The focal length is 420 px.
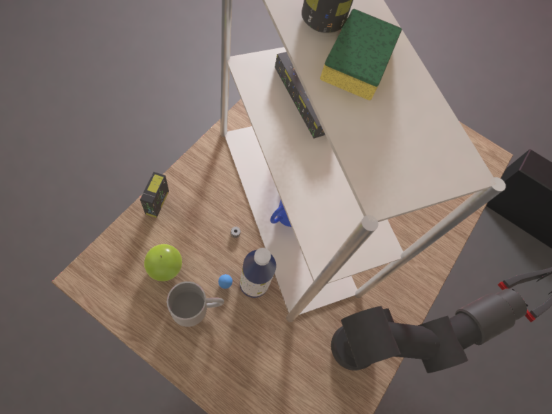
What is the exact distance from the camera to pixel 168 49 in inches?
81.00

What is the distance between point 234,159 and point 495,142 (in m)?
1.552

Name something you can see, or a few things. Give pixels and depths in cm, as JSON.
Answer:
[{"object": "ball", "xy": [225, 281], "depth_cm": 91.6}, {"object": "bottle", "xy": [257, 272], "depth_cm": 80.2}, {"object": "sponge", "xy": [361, 54], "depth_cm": 50.7}, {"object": "mug", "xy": [190, 303], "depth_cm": 91.3}]

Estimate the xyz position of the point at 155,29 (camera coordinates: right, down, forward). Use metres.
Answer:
(-0.599, -0.884, 2.101)

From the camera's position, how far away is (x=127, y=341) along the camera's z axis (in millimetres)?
869

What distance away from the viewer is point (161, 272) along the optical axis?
876 millimetres

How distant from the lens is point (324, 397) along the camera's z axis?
2.858 feet

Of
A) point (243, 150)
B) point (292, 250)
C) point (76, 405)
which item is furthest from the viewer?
point (76, 405)

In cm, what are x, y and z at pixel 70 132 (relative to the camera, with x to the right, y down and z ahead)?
(-87.6, -31.8, 179.6)

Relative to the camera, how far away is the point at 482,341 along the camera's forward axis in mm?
748

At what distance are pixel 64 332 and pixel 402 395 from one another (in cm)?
121.2

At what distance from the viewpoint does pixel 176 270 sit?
893mm

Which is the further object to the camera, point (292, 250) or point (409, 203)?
point (292, 250)

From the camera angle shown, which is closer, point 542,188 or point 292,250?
point 292,250

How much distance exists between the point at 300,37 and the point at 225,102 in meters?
0.461

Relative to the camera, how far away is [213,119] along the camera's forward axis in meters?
1.916

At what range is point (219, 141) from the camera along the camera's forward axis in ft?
3.615

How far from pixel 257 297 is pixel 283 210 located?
0.666ft
